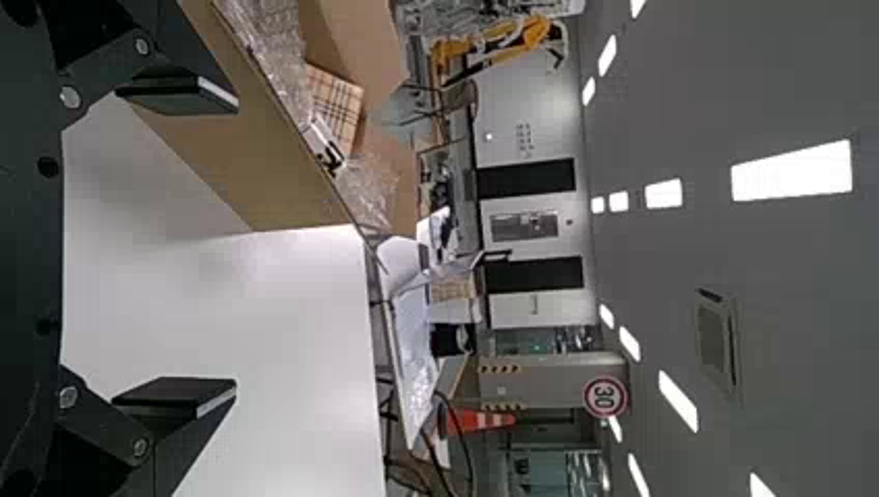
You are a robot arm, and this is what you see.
Operator: I'm curious how wide the round red-rimmed sign is.
Robot: Roughly 44 centimeters.
Operator: Let me know the depth of the round red-rimmed sign.
Robot: I'd say 481 centimeters.
